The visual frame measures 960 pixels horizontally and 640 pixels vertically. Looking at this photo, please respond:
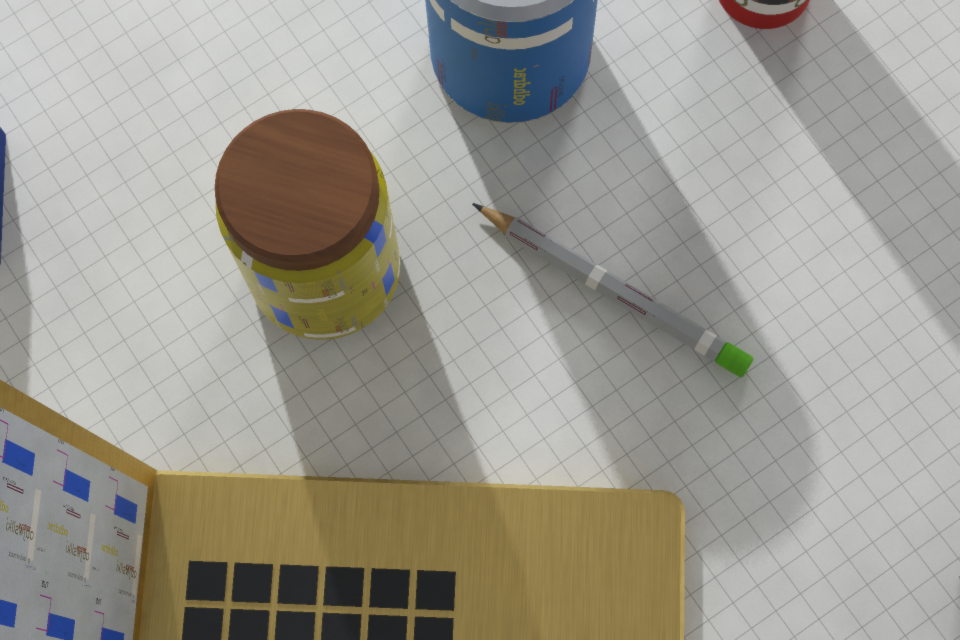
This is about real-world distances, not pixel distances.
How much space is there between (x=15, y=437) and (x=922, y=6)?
45.6cm

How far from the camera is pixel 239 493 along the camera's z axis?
68.2 centimetres

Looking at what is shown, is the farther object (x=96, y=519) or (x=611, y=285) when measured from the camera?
(x=611, y=285)

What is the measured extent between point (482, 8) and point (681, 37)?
0.147 m

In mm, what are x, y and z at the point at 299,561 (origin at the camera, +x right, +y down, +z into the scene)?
(-75, 100, 674)

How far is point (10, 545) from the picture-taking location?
0.545 meters

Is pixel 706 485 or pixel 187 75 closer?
pixel 706 485

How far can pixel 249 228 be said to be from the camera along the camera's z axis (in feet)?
2.009

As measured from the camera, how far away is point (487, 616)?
26.24 inches

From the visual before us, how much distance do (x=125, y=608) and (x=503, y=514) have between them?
158 mm

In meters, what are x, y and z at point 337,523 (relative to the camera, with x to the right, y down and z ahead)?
(-0.060, 0.085, 0.678)

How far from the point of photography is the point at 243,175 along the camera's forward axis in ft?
2.029

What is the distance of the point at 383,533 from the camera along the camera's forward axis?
67.7cm

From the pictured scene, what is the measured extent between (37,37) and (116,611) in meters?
0.279

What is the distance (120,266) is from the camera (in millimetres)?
723

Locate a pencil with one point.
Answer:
[620, 292]

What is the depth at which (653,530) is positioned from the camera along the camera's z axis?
676mm
